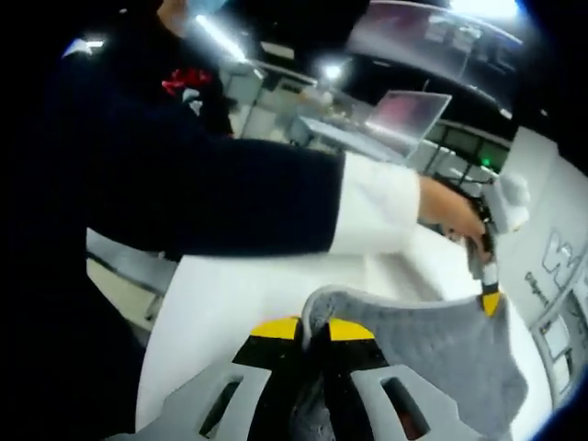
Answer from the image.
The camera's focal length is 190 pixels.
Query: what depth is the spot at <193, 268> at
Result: The depth is 5.8 inches.
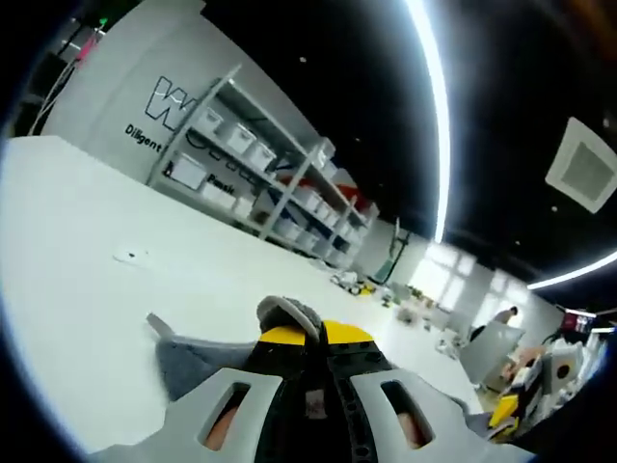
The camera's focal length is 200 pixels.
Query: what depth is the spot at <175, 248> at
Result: The depth is 13.4 inches.
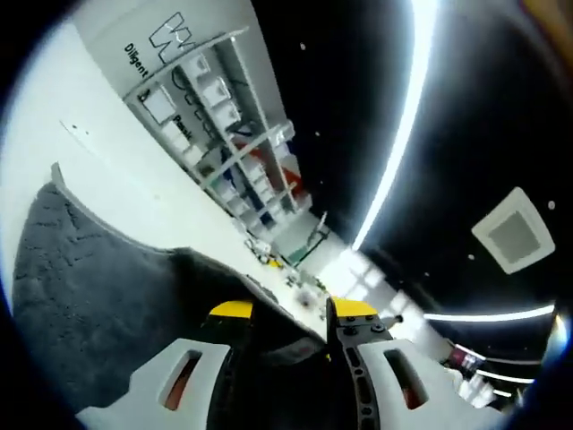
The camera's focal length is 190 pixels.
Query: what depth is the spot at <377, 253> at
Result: The depth is 211.9 inches.
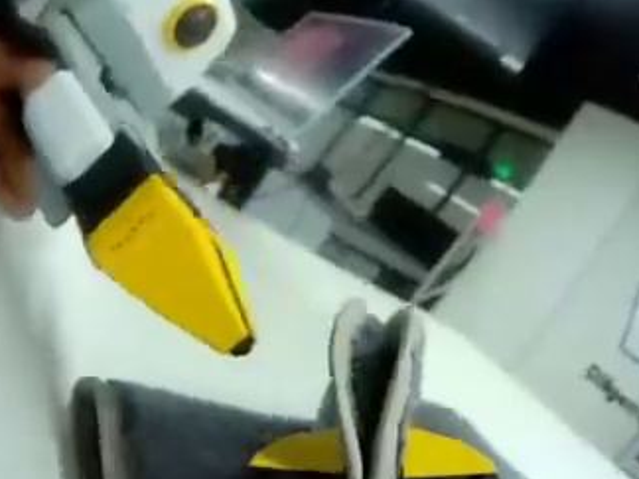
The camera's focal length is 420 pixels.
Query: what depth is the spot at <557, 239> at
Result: The depth is 96.5 inches.
